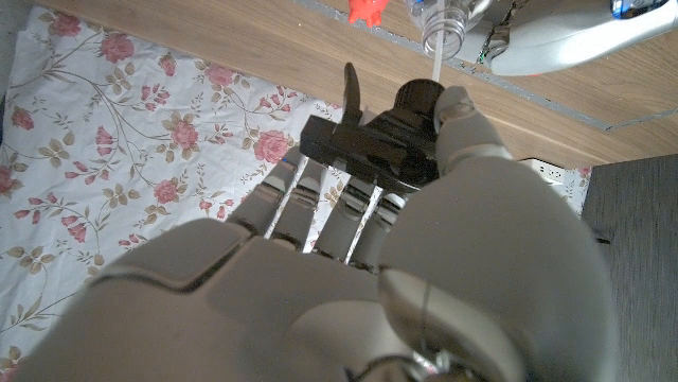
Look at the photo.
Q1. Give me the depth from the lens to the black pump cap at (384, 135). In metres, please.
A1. 0.114

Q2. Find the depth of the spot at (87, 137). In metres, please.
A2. 0.494

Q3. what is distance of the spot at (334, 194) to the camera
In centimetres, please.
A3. 63.7

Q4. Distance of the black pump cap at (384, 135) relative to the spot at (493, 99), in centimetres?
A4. 49.3

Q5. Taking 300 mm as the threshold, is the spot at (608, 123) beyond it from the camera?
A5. yes

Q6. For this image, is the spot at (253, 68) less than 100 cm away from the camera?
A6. yes

